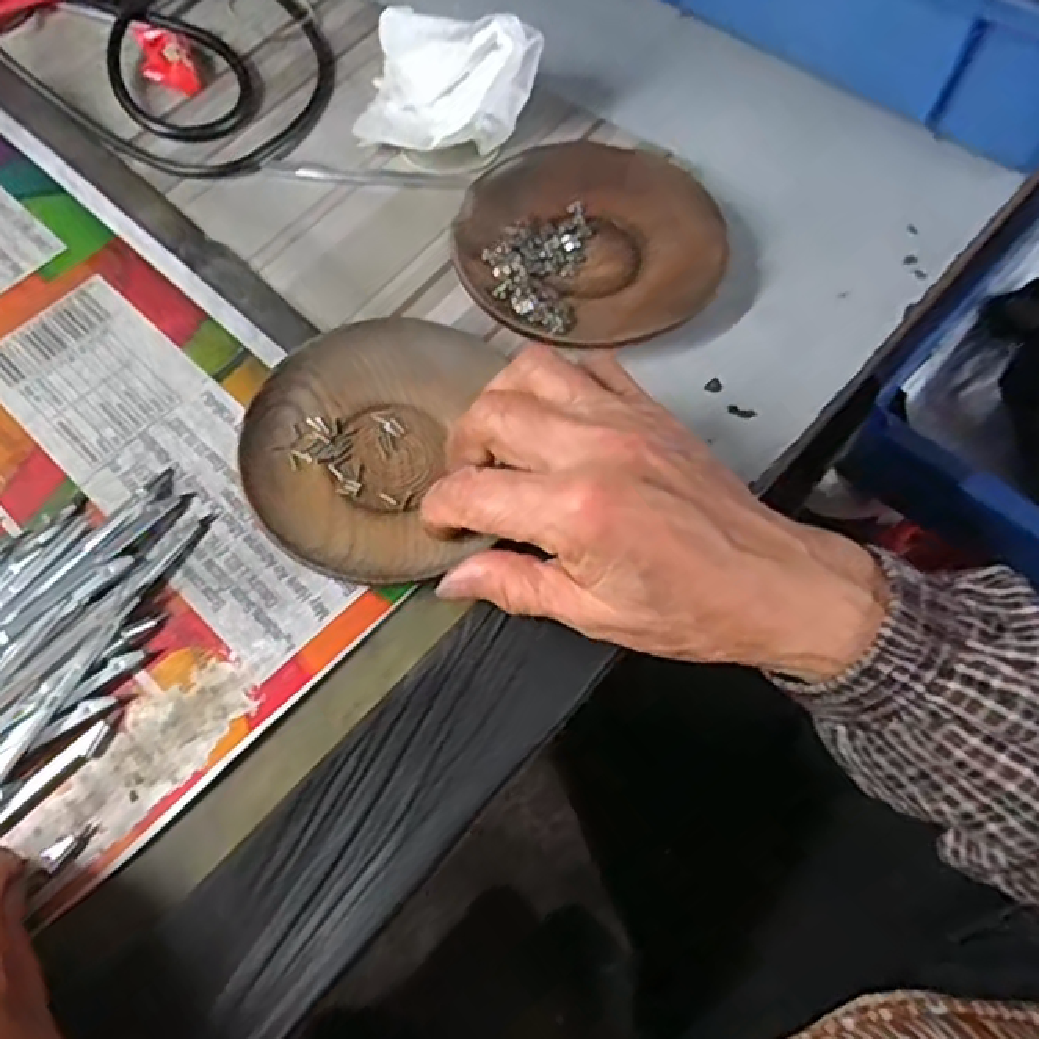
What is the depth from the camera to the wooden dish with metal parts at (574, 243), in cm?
38.9
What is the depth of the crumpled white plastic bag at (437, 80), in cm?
42.0
